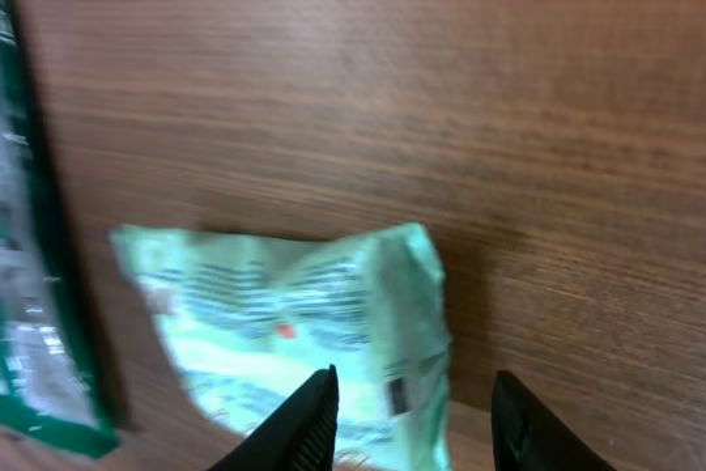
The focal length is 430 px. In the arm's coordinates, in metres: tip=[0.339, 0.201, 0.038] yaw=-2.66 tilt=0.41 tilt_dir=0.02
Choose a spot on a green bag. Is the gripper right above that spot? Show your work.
Green bag: at (50, 387)
Where the gripper would land: (463, 315)
Offset right in the image ≈ -0.230 m
Offset up in the image ≈ -0.082 m
Image right, in the arm's axes = (cos(yaw), sin(yaw)) = (cos(-2.66), sin(-2.66)) = (-0.886, -0.463)
Image up, in the arm's axes = (-sin(yaw), cos(yaw)) = (0.463, -0.886)
Move = offset right · image right + offset up · image up = -0.230 · (-0.886, -0.463) + (-0.082) · (0.463, -0.886) = (0.166, 0.179) m
Goal = tip + move = (0.339, 0.201) + (0.166, 0.179) = (0.505, 0.380) m
Length of the move = √(0.166² + 0.179²) = 0.244 m
Lined up (within 0.02 m)? 0.244 ≥ 0.02, so no
